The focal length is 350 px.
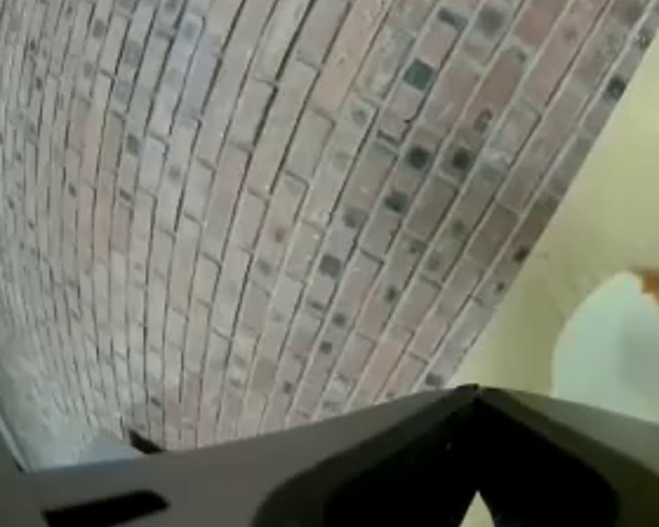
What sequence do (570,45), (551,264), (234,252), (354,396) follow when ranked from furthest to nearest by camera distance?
(354,396) → (234,252) → (570,45) → (551,264)

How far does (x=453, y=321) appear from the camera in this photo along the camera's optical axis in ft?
2.281

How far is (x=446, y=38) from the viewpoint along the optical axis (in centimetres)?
47.5

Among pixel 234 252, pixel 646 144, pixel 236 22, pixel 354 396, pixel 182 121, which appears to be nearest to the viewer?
pixel 646 144

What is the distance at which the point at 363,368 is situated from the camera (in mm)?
820

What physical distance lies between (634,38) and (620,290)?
0.503 metres

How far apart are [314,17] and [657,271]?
60.7 centimetres

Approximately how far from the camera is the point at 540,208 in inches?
21.18

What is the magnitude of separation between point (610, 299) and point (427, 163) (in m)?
0.428

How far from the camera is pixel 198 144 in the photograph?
703mm

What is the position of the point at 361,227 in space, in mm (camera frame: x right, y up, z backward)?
(56, 67, -665)

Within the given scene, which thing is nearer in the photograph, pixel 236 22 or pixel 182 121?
pixel 236 22

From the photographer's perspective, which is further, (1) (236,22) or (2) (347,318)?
(2) (347,318)

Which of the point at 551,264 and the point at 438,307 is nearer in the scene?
the point at 551,264

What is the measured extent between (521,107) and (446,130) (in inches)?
5.23

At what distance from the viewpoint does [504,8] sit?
0.421m

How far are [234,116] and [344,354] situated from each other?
0.534 meters

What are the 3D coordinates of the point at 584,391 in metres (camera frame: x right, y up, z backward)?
(0.164, -0.095, -0.193)

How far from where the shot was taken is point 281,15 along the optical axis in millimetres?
547

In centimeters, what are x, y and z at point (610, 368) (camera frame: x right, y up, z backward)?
(17.1, -7.4, -17.5)

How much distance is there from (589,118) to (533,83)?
4.61 inches

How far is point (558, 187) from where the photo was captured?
50.9 centimetres

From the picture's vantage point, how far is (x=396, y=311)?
2.376 ft
